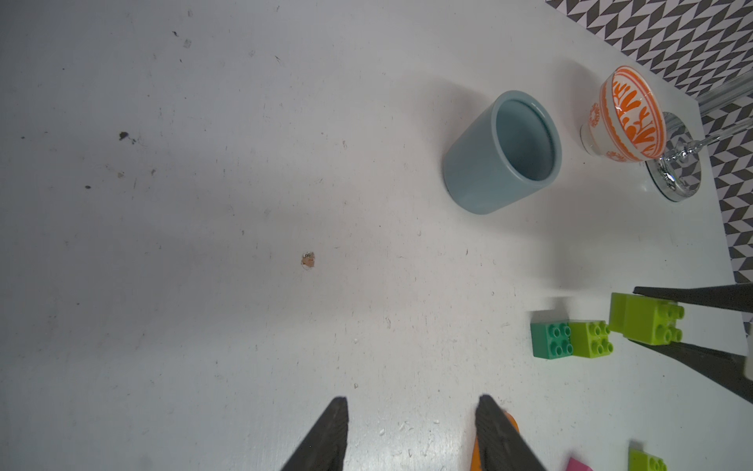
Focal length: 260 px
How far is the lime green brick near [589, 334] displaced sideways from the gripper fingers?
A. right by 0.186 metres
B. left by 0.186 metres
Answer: A. right by 0.186 metres
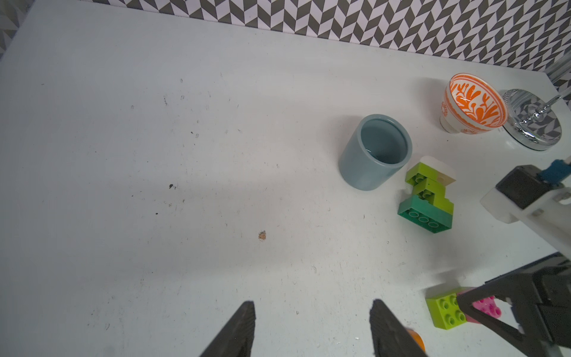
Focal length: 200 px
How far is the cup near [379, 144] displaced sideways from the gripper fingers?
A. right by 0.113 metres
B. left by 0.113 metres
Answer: A. right by 0.113 metres
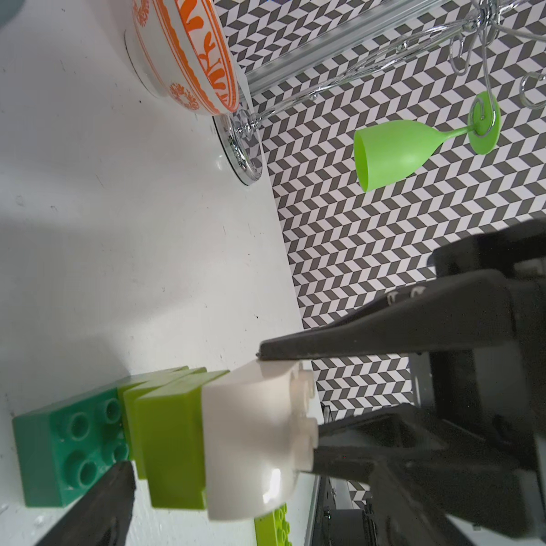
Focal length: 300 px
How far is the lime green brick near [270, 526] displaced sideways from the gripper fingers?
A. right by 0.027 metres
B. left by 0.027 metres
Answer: A. right by 0.027 metres
